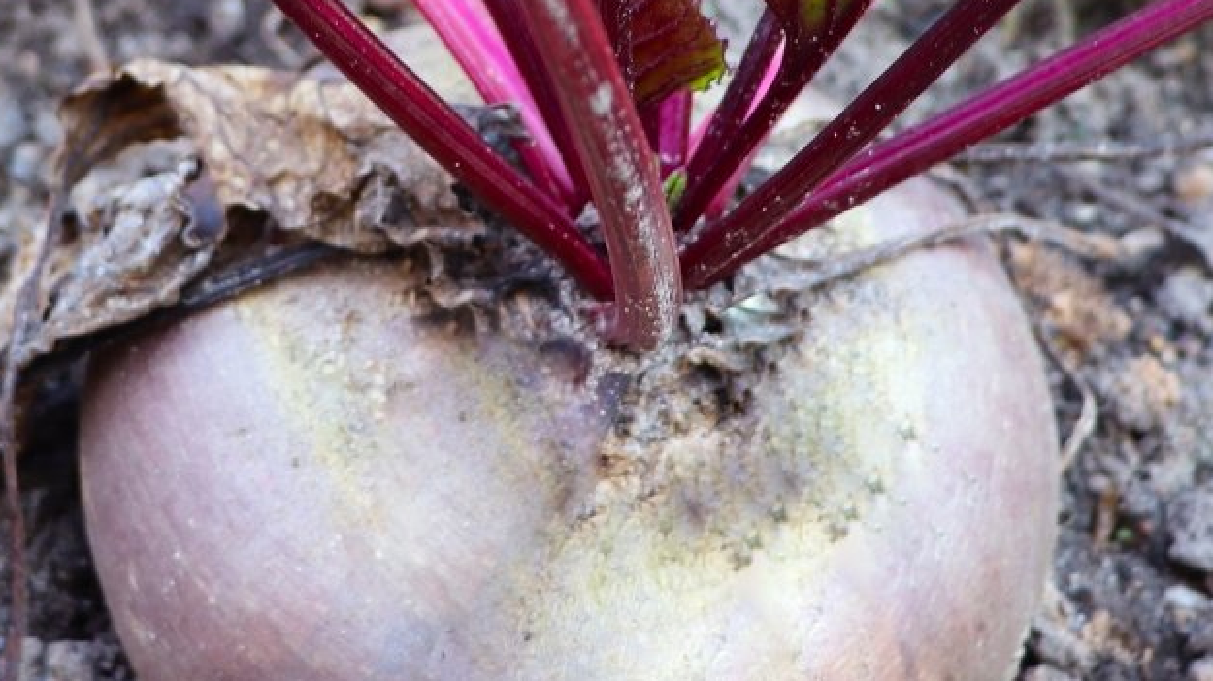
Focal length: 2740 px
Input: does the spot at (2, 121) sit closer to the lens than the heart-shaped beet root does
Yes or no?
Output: No
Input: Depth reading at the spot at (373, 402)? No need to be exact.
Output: 29 centimeters
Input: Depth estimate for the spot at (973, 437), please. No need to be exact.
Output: 30 centimeters
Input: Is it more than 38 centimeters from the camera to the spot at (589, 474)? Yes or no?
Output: No
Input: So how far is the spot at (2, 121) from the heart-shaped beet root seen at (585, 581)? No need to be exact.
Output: 15 centimeters
